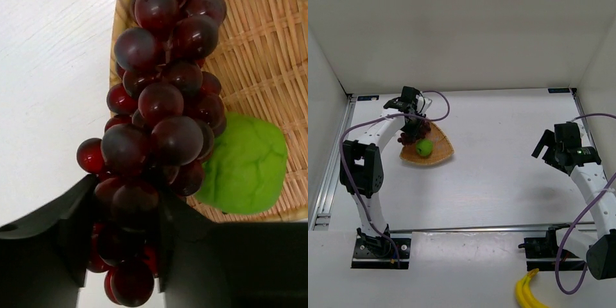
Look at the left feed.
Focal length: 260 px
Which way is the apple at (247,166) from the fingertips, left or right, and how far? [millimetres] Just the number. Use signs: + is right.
74
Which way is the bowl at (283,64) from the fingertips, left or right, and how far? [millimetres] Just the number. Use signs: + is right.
105
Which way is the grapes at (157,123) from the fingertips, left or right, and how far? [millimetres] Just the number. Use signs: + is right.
16
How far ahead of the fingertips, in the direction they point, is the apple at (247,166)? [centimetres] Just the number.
1.1
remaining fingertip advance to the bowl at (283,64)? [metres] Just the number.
0.072
